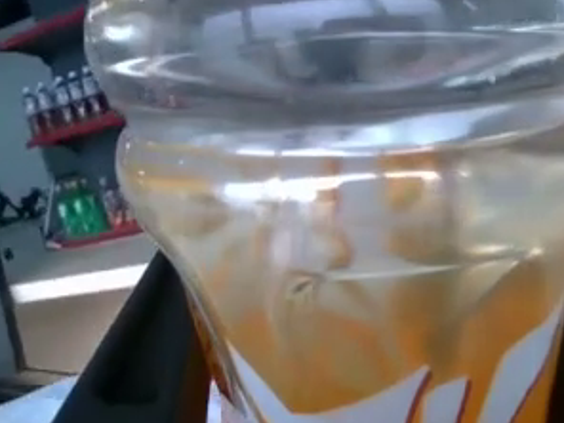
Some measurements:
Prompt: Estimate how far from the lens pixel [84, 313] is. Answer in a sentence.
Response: Pixel [84, 313] appears at a camera distance of 27.9 inches.

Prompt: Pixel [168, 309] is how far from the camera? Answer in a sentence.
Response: The distance between the camera and pixel [168, 309] comes out to 3.8 inches.

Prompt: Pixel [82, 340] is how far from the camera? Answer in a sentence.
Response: The depth of pixel [82, 340] is 28.1 inches.

